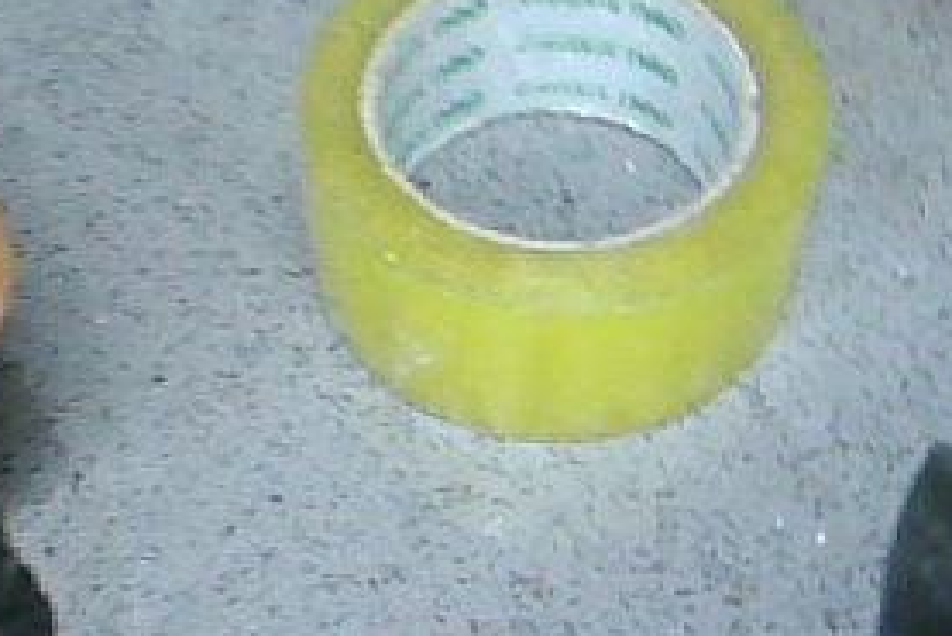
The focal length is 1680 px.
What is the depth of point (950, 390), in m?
0.359
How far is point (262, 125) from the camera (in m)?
0.406
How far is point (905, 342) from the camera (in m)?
0.367
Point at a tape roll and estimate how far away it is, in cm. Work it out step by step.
Location: (524, 338)
Endpoints: (307, 180), (816, 180)
Span in pixels = 816 - 307 = 509 px
Physical span ≈ 10.1 cm
Depth = focal length × physical span / span in pixels = 1680 × 10.1 / 509 = 33.3 cm
